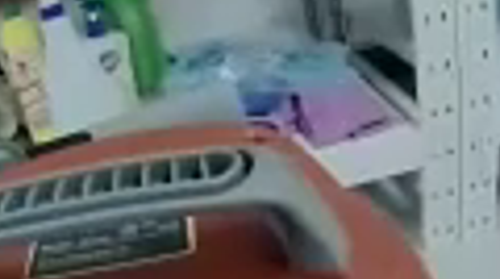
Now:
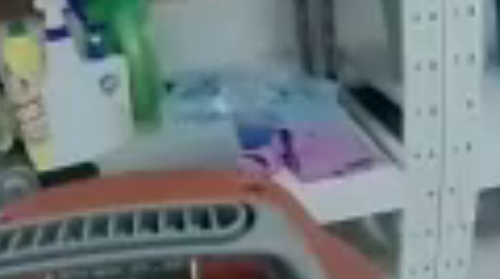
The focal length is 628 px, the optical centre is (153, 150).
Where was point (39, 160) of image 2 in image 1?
[39, 139]
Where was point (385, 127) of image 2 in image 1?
[398, 86]
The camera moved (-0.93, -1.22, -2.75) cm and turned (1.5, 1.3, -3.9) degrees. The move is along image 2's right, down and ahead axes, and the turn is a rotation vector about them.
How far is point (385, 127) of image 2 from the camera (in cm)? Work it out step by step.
Same point in image 1: (398, 86)
Lens distortion: too large to triangulate
Depth ≈ 108.1 cm
